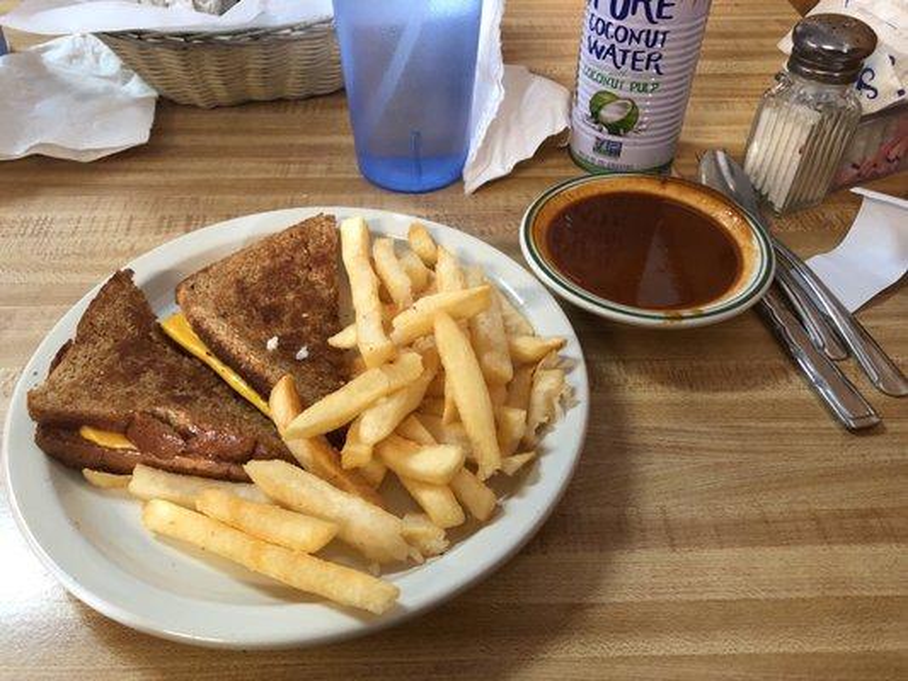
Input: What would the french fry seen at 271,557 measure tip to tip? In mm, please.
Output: 105
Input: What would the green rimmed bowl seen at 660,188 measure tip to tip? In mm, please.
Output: 133
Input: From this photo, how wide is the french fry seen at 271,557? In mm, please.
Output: 12
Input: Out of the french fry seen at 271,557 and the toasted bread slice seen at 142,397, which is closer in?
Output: french fry
